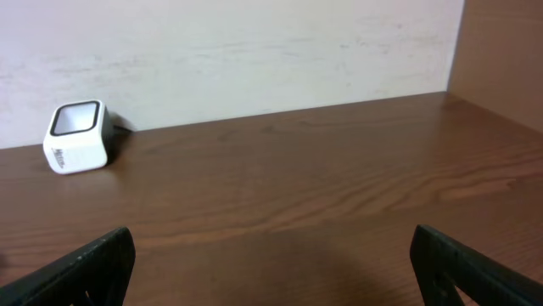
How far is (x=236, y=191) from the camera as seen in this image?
0.398 metres

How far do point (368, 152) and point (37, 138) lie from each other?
66.2cm

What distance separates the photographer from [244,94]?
0.591m

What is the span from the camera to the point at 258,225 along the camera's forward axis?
1.108ft

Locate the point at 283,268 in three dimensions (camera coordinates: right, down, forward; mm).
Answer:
(15, 119, 283)

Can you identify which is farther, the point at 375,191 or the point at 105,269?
the point at 375,191

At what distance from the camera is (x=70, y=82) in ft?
1.727

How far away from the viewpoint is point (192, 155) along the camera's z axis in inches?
19.47

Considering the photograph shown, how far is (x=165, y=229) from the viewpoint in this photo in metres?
0.343

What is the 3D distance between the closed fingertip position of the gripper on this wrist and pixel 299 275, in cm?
20.2

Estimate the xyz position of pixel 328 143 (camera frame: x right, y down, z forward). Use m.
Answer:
(0.108, -0.016, 0.499)

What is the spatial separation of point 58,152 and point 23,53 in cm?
21.5

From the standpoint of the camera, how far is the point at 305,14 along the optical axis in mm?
529

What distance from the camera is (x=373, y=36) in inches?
22.43

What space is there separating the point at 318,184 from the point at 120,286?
337 mm

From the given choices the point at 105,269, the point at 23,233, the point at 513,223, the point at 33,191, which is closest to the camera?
the point at 105,269

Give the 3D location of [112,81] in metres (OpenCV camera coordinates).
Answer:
(-0.307, -0.138, 0.536)

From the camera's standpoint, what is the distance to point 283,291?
0.261m

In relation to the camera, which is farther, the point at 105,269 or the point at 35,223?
the point at 35,223

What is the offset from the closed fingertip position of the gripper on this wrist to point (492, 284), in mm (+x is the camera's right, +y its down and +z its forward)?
(51, -5, -33)

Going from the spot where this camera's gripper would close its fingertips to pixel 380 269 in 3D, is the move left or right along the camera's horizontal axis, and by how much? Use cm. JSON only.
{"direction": "right", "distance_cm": 11.1}

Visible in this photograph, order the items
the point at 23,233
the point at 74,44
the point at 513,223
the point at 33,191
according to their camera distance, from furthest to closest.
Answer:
the point at 74,44, the point at 33,191, the point at 23,233, the point at 513,223

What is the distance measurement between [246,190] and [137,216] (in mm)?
151

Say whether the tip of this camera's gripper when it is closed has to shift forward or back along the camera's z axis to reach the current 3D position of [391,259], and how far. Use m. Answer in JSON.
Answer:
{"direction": "forward", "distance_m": 0.187}

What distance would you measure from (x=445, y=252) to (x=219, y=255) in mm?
262

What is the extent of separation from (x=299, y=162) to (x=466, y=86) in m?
0.444
